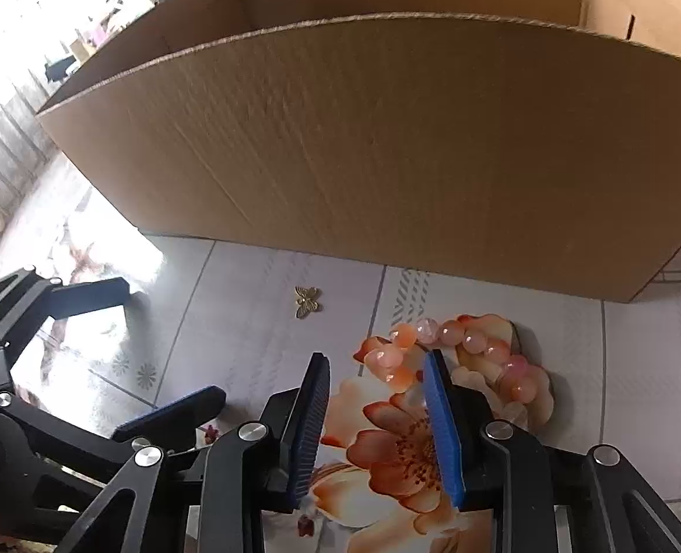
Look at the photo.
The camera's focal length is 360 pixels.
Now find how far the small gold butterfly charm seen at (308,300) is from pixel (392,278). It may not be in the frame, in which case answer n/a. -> around 3.9 cm
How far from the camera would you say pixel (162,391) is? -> around 16.0 cm
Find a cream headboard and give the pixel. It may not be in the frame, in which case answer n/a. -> n/a
